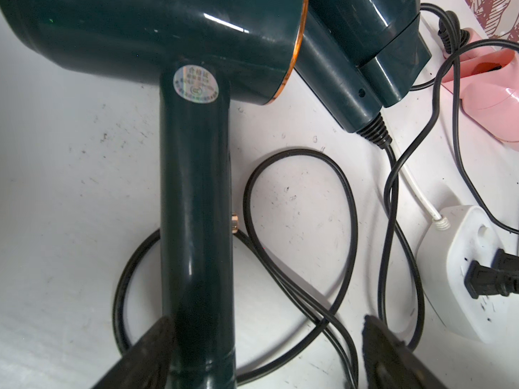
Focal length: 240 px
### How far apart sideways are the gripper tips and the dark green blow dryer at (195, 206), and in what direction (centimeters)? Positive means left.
+3

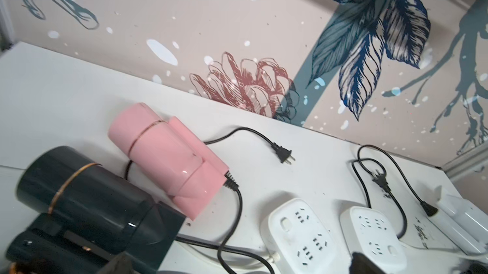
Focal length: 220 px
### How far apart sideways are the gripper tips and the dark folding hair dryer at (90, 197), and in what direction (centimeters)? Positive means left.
+15

